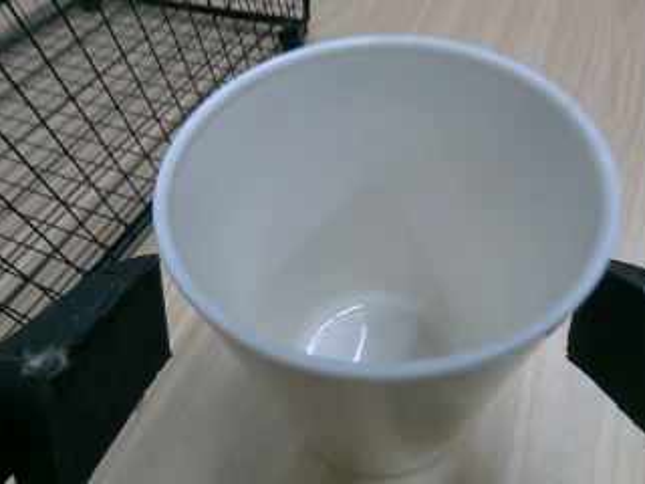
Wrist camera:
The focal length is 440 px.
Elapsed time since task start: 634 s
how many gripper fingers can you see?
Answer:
Two gripper fingers.
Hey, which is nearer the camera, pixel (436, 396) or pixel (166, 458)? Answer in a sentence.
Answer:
Measured from the camera, the closer of pixel (436, 396) and pixel (166, 458) is pixel (436, 396).
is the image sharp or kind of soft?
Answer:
It's a bit soft and grainy overall.
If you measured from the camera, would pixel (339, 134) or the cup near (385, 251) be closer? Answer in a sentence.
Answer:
Comparing pixel (339, 134) and the cup near (385, 251), the smaller distance from the camera belongs to pixel (339, 134).
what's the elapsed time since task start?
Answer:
The elapsed time since task start is 634 s.
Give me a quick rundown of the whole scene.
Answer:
A plain white cup stands on a light wood-grain surface, between two dark gripper fingers. A black wire mesh basket or rack sits behind it at the upper left.
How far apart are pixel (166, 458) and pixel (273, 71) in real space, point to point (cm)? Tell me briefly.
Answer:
Straight-line distance, pixel (166, 458) to pixel (273, 71): 12.4 cm.
